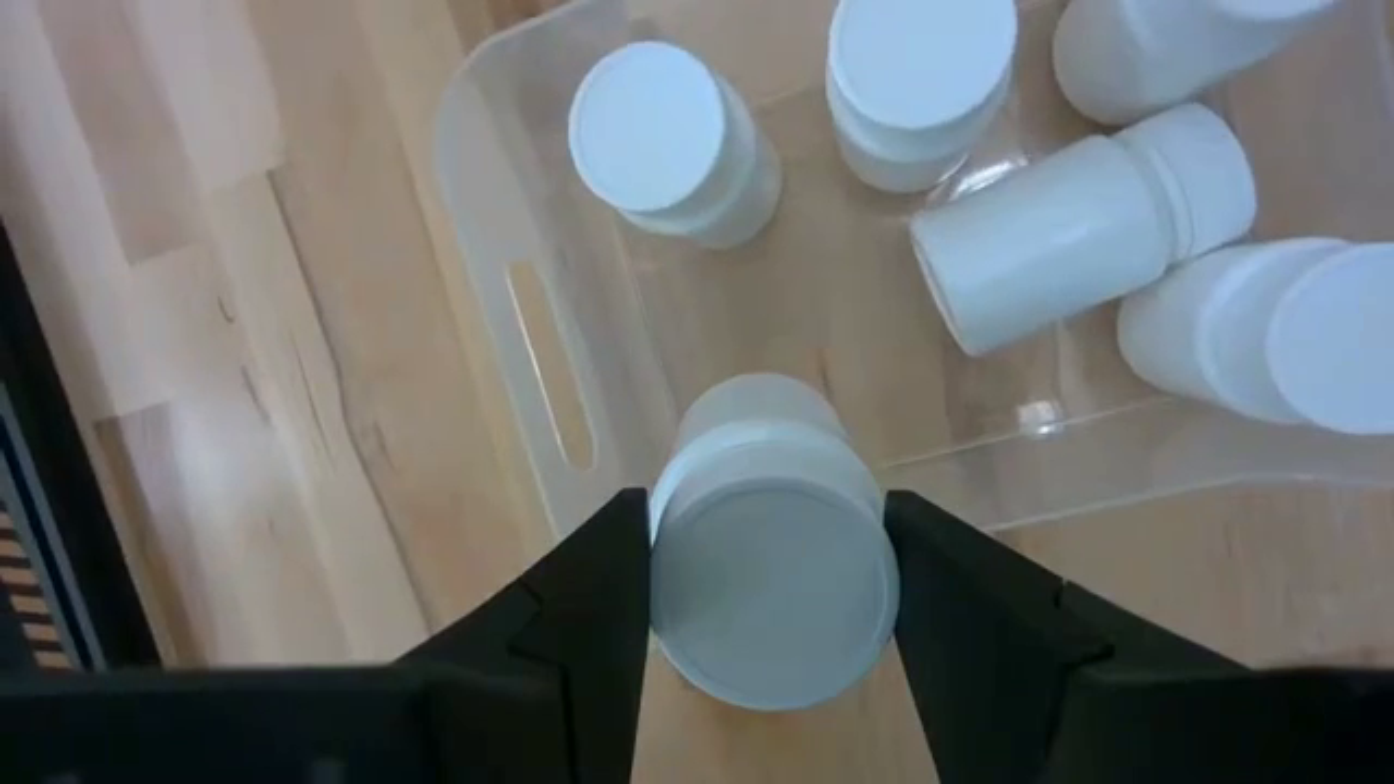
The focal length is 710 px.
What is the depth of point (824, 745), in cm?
24.4
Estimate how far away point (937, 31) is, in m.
0.136
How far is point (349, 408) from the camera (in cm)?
26.3
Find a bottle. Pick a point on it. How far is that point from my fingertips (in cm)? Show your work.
Where the fingertips would meet: pixel (768, 522), depth ~ 11.0 cm
Bottle: pixel (1072, 231), depth ~ 16.3 cm
Ahead = object depth - fingertip depth = 16.3 - 11.0 = 5.3 cm
Right of the fingertips ~ 7.6 cm
Down from the fingertips ~ -5.8 cm
Total distance = sqrt(ahead**2 + right**2 + down**2) = sqrt(5.3**2 + 7.6**2 + (-5.8)**2) = 10.9 cm
